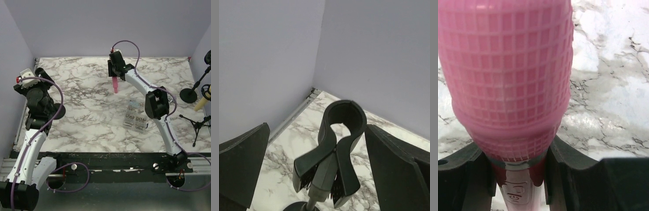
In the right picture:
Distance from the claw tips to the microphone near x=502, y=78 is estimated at 4 inches.
